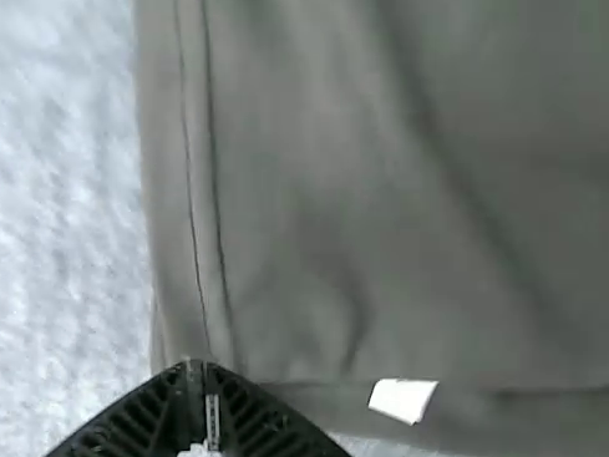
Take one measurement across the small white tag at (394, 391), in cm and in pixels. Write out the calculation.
Real size ≈ 1.6 cm
Endpoints: (375, 384), (427, 404)
Size in pixels = √((427 − 375)² + (404 − 384)²) = 56 px
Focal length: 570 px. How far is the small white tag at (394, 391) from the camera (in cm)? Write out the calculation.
Distance from the camera = focal length × real size ÷ size in pixels = 570 × 1.6 ÷ 56 = 16.3 cm
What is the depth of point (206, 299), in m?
0.154
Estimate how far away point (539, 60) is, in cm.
14.5
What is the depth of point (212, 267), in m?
0.152
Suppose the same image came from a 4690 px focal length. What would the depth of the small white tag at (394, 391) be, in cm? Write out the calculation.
Distance from the camera = focal length × real size ÷ size in pixels = 4690 × 1.6 ÷ 56 = 134.0 cm
